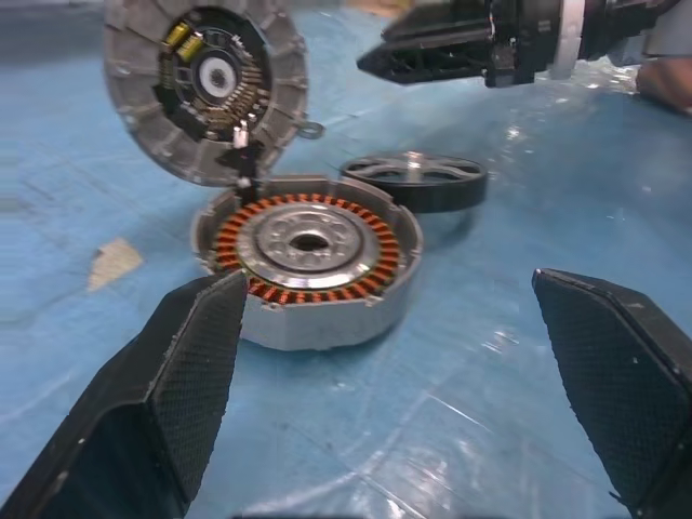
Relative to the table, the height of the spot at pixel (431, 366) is 0.0 cm.
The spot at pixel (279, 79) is 7.1 cm above the table.
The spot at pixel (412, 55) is 7.6 cm above the table.
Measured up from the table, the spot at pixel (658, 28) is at 10.3 cm.
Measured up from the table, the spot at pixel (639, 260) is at 0.0 cm.
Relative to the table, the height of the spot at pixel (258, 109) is 6.0 cm.
